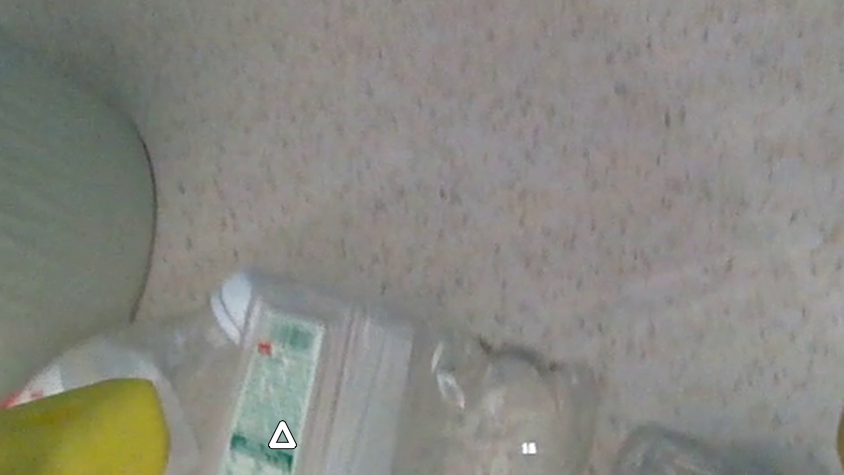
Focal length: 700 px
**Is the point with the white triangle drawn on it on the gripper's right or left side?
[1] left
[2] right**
1

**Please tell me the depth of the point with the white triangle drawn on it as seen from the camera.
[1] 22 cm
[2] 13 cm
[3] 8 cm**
1

